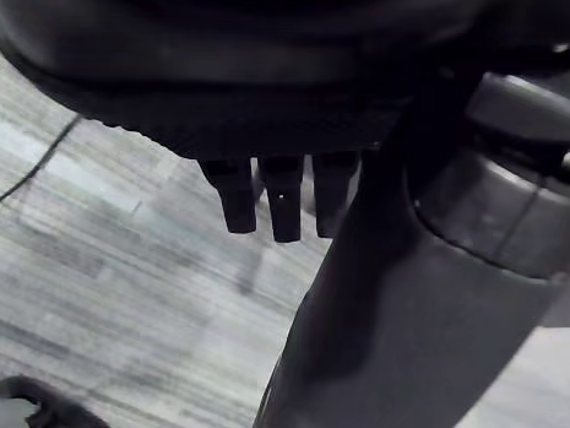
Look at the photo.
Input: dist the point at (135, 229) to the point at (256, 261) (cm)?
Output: 21.2
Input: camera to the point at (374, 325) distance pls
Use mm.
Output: 68
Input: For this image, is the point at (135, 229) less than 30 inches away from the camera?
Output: Yes.
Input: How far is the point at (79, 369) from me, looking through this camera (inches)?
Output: 21.9
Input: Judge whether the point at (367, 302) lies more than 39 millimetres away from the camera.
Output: Yes.
